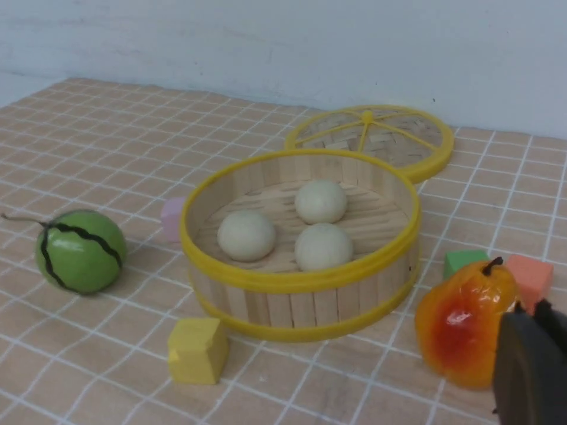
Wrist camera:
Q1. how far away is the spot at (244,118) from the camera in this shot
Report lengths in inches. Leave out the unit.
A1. 34

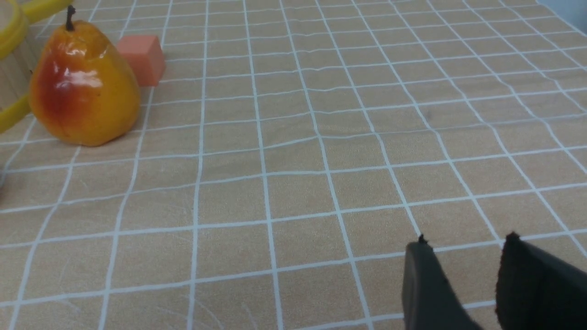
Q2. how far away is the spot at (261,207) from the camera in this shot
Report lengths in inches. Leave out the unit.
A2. 11

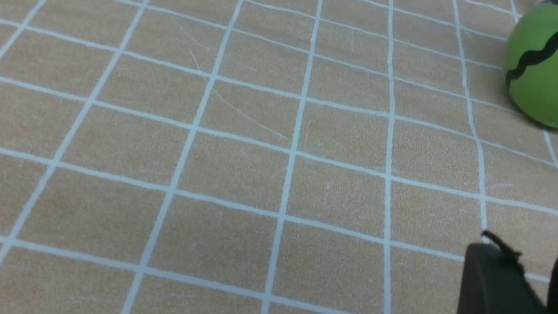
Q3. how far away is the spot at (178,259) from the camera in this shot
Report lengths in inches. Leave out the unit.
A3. 9

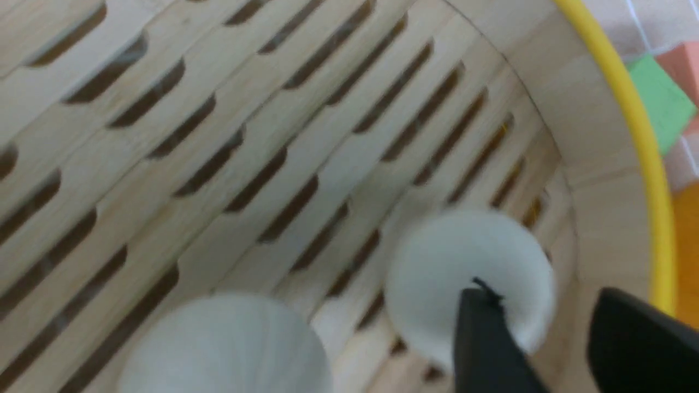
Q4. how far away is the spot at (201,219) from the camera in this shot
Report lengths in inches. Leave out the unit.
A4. 6

